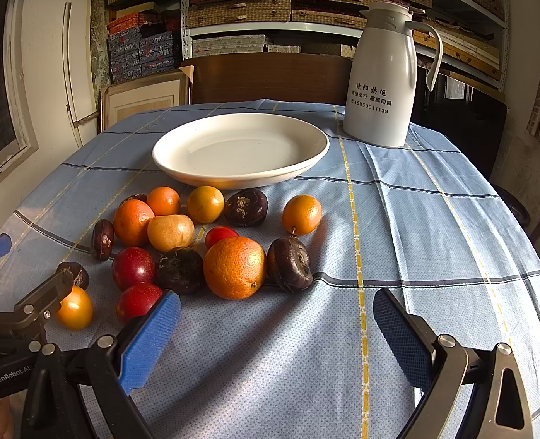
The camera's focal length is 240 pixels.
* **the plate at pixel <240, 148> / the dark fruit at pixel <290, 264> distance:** 10 inches.
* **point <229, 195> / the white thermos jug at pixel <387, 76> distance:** 14 inches.
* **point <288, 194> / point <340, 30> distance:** 45 inches.
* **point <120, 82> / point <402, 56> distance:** 60 inches.
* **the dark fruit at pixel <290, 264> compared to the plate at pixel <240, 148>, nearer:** The dark fruit.
